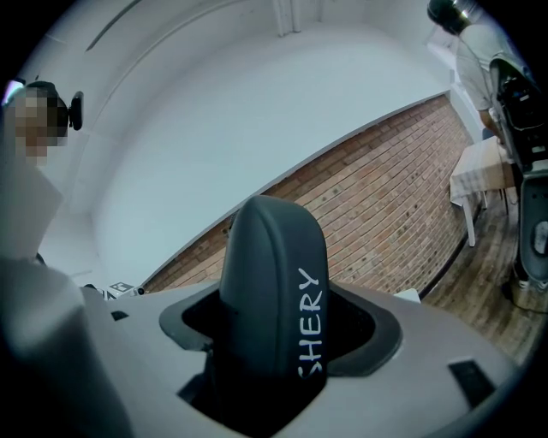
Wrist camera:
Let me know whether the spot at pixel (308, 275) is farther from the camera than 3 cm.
Yes
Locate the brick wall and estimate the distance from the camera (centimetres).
(377, 214), 69.7 cm
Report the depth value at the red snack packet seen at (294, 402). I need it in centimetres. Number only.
No red snack packet in this image
